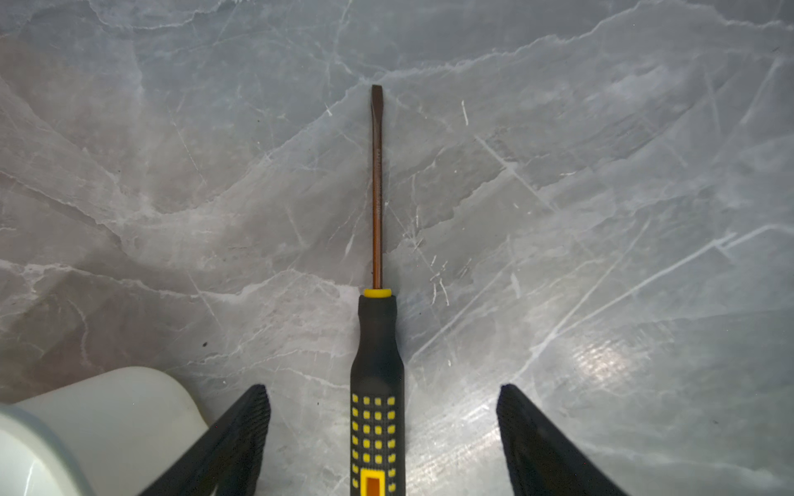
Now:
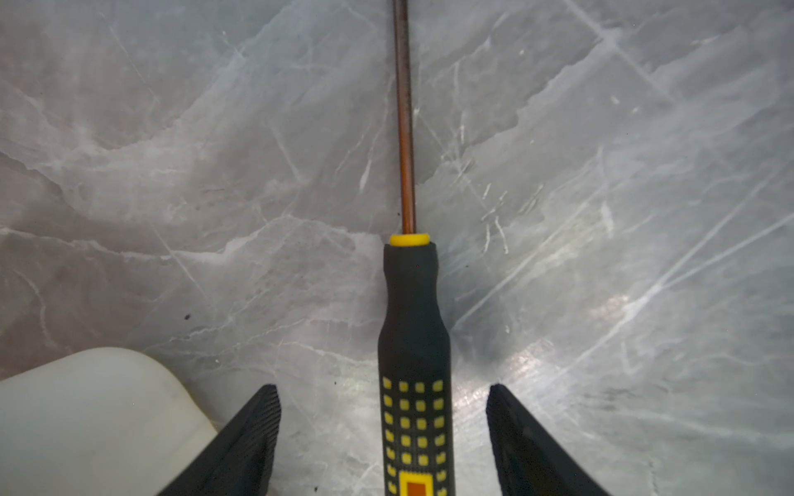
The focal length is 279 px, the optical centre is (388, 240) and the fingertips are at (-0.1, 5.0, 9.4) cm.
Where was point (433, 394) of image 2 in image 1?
[387, 406]
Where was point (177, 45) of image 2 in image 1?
[224, 147]
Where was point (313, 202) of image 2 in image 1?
[311, 261]
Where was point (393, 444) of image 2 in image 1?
[357, 446]
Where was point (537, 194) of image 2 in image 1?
[468, 264]
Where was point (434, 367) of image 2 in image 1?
[390, 386]
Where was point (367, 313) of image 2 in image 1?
[345, 347]
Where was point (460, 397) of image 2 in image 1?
[413, 417]
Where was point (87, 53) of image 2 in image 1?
[159, 147]
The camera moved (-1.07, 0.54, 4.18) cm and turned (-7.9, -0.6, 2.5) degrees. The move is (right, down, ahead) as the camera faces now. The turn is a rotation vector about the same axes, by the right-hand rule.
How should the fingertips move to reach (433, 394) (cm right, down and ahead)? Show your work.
Same point in image 1: (387, 406)
Lens distortion: small
With the camera's turn undone = (387, 406) rotated by (7.9, 0.6, -2.5) degrees = (396, 357)
Shift in x = 396 - 433 = -37 px
Pixels from centre = 396 - 388 = 8 px
Depth = (focal length * move right - pixels from centre * move ahead) / shift = (279 * (-1.07) - 8 * 4.18) / (-37) = (-298.53 - 33.44) / (-37) = -331.97 / (-37) = 9.0 cm
Right of the camera ≈ 1.4 cm
Down from the camera ≈ 4.6 cm
Offset = (right, down, depth) - fingertips = (1.4, 4.6, 9.0) - (-0.1, 5.0, 9.4) = (1.5, -0.4, -0.4) cm
Would closing now pinch that exact spot? yes
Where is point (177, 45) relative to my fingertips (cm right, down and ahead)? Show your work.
Same point in image 1: (224, 147)
Lens distortion: small
With the camera's turn undone = (224, 147) rotated by (7.9, 0.6, -2.5) degrees = (214, 110)
Shift in y = 110 - 45 = 65 px
Pixels from centre = 110 - 240 = -130 px
Depth = (focal length * move down - pixels from centre * move ahead) / shift = (279 * 0.54 - (-130) * 4.18) / 65 = (150.66 - (-543.4)) / 65 = 694.06 / 65 = 10.7 cm
Right of the camera ≈ -8.1 cm
Down from the camera ≈ -7.0 cm
Offset = (right, down, depth) - fingertips = (-8.1, -7.0, 10.7) - (-0.1, 5.0, 9.4) = (-8.0, -12.0, 1.3) cm
Would closing now pinch that exact spot? no
